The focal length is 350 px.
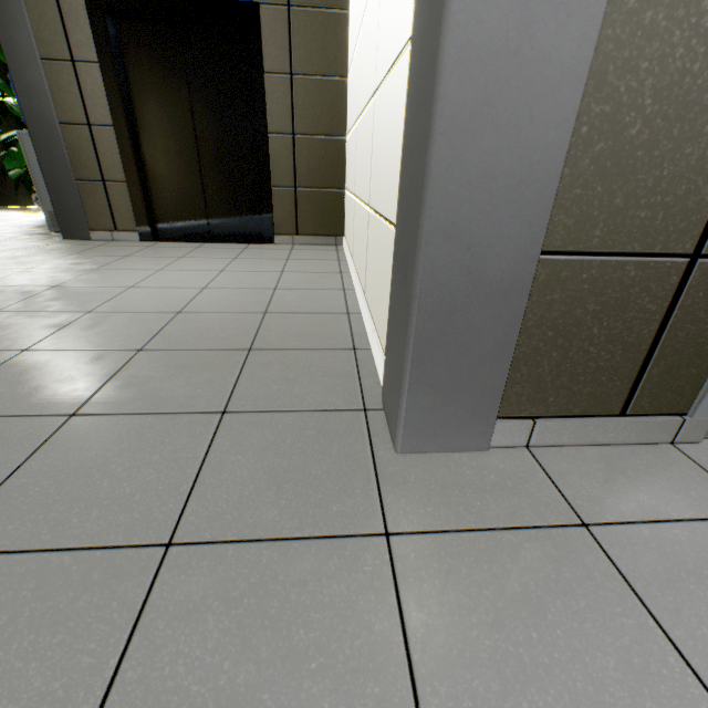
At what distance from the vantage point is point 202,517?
0.87 meters

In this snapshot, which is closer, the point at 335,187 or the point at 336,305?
the point at 336,305

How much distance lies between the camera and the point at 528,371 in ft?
3.36

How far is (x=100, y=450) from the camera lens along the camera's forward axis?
1.06 meters

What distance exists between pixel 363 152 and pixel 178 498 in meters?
2.11

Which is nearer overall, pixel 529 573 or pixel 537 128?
pixel 537 128

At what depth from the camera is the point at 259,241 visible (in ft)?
13.7

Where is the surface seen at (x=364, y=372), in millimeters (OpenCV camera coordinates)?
(46, 79, 1536)

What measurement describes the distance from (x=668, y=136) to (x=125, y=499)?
1538 millimetres

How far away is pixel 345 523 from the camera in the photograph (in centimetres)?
87

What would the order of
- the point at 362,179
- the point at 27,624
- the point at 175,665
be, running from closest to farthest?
the point at 175,665, the point at 27,624, the point at 362,179

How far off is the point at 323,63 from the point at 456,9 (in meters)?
3.60

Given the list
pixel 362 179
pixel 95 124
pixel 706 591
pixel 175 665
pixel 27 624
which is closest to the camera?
pixel 175 665

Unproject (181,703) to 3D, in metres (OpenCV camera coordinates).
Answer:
(-0.28, 0.56, 0.57)

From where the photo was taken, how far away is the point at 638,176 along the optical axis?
2.65 ft

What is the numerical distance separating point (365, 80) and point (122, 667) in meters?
2.61

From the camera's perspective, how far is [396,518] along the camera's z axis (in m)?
0.89

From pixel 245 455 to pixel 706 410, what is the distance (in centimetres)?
146

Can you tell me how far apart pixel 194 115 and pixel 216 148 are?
341 mm

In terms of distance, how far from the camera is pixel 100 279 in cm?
264

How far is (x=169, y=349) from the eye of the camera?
167 centimetres

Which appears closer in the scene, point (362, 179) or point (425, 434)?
point (425, 434)

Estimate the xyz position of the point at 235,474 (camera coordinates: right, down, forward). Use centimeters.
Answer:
(-33, 34, 100)
